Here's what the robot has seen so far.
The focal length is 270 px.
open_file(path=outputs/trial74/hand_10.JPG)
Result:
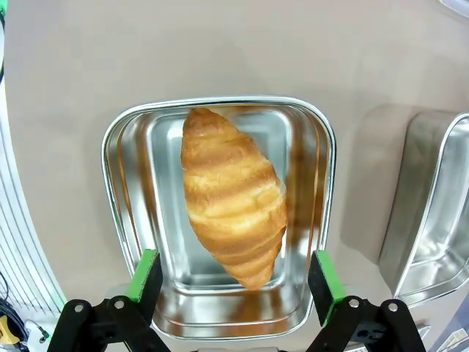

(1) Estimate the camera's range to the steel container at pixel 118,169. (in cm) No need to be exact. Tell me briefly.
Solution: Looks like 15cm.
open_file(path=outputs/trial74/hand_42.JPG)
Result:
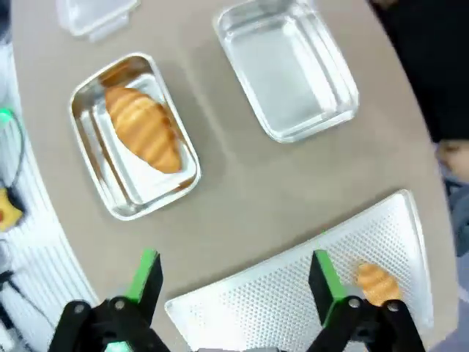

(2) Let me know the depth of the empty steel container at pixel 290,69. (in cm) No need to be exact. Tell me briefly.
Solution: The camera is 34cm from the empty steel container at pixel 290,69.
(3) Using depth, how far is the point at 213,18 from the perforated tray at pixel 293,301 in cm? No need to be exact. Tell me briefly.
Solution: 43cm or so.
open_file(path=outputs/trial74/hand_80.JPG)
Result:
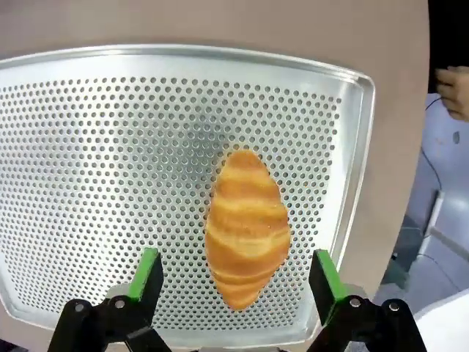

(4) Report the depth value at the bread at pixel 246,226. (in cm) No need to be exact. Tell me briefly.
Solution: 18cm, roughly.
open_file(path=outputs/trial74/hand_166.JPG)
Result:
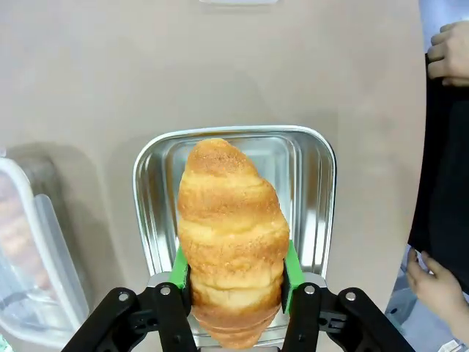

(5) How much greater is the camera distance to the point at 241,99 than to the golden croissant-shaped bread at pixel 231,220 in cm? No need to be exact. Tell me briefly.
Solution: Depth difference is 9cm.
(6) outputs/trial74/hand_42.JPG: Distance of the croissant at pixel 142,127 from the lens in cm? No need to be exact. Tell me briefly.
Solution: I'd estimate 30cm.
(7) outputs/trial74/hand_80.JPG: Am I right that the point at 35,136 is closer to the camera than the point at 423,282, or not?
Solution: yes
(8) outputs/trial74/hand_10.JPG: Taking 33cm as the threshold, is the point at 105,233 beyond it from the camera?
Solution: no
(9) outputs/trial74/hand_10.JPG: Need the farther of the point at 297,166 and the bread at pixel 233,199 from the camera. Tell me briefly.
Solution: I think the point at 297,166.
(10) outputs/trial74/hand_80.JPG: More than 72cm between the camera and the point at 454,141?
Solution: yes
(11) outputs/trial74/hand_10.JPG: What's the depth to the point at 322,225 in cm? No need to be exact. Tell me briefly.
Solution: Roughly 15cm from the viewpoint.
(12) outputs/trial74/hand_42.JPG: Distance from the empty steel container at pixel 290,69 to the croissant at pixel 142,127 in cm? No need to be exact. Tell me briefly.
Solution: Looks like 21cm.
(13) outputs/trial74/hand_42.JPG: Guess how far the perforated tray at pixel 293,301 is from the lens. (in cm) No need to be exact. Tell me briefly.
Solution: Somewhere near 36cm.
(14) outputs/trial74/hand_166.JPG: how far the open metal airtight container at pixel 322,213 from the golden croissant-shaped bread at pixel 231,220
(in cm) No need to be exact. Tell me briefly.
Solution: Approximately 10cm.
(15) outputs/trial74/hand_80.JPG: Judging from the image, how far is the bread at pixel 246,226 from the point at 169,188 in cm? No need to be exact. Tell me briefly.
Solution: approx 7cm
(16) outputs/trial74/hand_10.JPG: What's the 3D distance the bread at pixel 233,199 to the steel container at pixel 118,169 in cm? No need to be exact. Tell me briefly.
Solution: About 7cm, straight-line.
